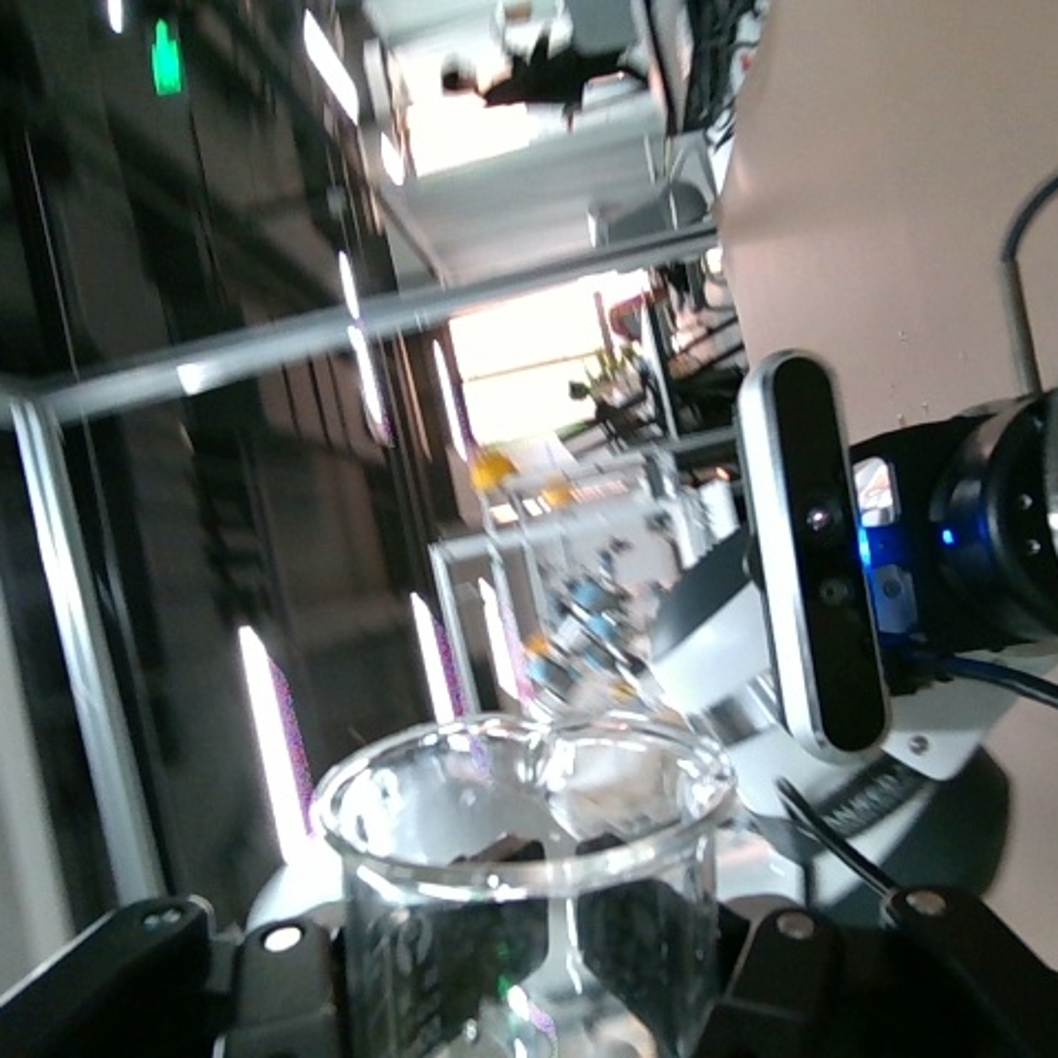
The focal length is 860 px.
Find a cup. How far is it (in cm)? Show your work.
Position in the image: (470, 957)
Opposite edges: (344, 886), (715, 886)
Size in the image = 715 - 344 = 371 px
Real size ≈ 4.6 cm
Depth = focal length * real size / size in the image = 860 * 4.6 / 371 = 10.7 cm
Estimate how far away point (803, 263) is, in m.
0.886
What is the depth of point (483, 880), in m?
0.099
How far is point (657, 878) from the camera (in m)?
0.104
